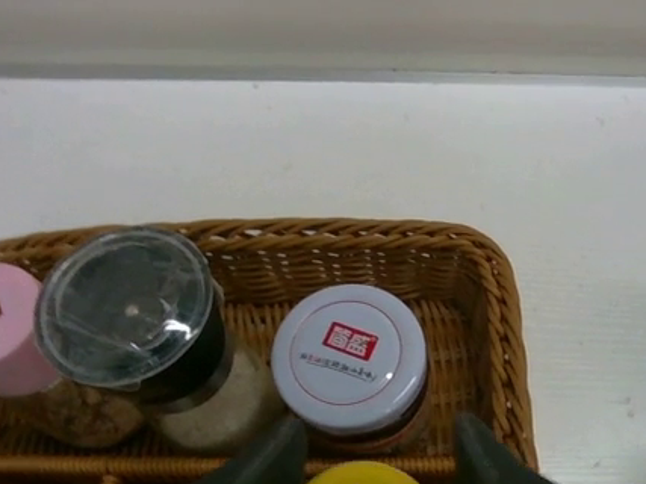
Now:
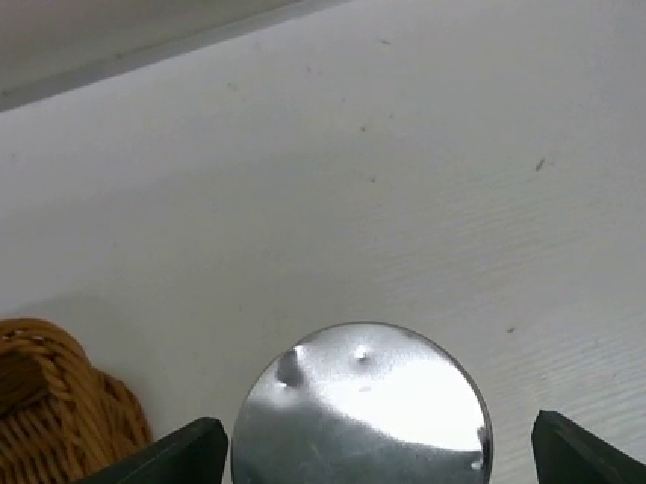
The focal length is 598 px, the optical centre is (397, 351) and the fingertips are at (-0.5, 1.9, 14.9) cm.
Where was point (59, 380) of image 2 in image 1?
[493, 278]
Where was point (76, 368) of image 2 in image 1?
[507, 274]
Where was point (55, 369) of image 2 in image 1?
[490, 269]
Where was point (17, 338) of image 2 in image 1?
[459, 238]
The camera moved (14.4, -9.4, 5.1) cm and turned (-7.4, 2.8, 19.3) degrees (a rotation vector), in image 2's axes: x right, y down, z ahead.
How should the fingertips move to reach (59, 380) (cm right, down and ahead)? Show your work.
In image 1: (493, 278)
Lens distortion: small
Without the rotation = (493, 278) rotated by (7.4, -2.8, -19.3) degrees = (423, 176)
Parallax in x = 423 - 59 = 364 px
Pixels from centre = 423 - 397 = 26 px
Depth = (focal length * move right - pixels from centre * move ahead) / parallax = (598 * 14.4 - 26 * 5.1) / 364 = (8611.2 - 132.6) / 364 = 8478.6 / 364 = 23.3 cm
Right of the camera = (x - centre x) * depth / focal length = (59 - 397) * 23.3 / 598 = -13.2 cm
Down from the camera = (y - centre y) * depth / focal length = (380 - 351) * 23.3 / 598 = 1.1 cm
Offset = (right, down, depth) - fingertips = (-13.2, 1.1, 23.3) - (-0.5, 1.9, 14.9) = (-12.7, -0.8, 8.4) cm
Is that point where the fingertips would close? no
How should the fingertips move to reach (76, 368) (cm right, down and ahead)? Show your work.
In image 1: (507, 274)
Lens distortion: small
Without the rotation = (507, 274) rotated by (7.4, -2.8, -19.3) degrees = (435, 168)
Parallax in x = 435 - 76 = 359 px
Pixels from centre = 435 - 397 = 38 px
Depth = (focal length * move right - pixels from centre * move ahead) / parallax = (598 * 14.4 - 38 * 5.1) / 359 = (8611.2 - 193.8) / 359 = 8417.4 / 359 = 23.4 cm
Right of the camera: about -12.7 cm
Down from the camera: about 0.7 cm
Offset = (right, down, depth) - fingertips = (-12.7, 0.7, 23.4) - (-0.5, 1.9, 14.9) = (-12.2, -1.2, 8.5) cm
Is that point where the fingertips would close? no
